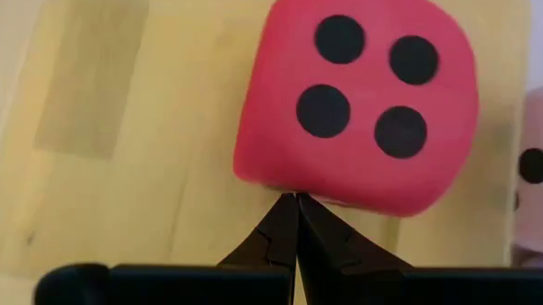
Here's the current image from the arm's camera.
Guess how far the point at (x=286, y=66) is from the lens. Around 9.9 cm
Guess how far the point at (x=118, y=211) is from the lens. Around 16.6 cm
Guess how far the point at (x=253, y=242) is from the lens. Around 6.7 cm
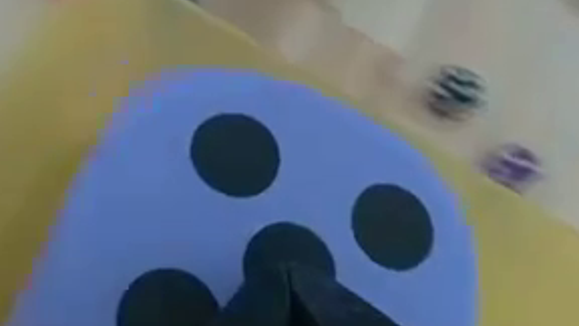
Guess how far the point at (x=543, y=276) is from the lens. Around 24.4 cm
Guess how far the point at (x=194, y=226) is from the lens. Around 11.3 cm
Guess how far the point at (x=575, y=131) is from the lens. Around 28.0 cm
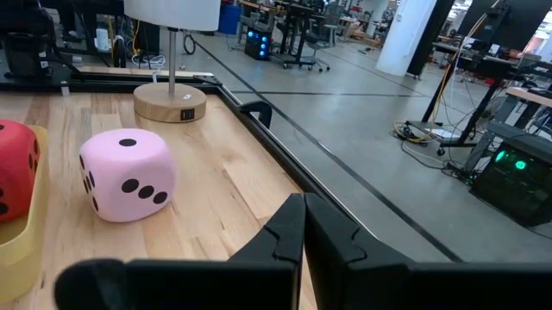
Guess how far the point at (x=187, y=226) is from the lens. Around 32.2 cm
Guess how far the point at (x=507, y=218) is from the lens. Around 210.9 cm
Guess how far the point at (x=517, y=54) is from the lens. Around 251.4 cm
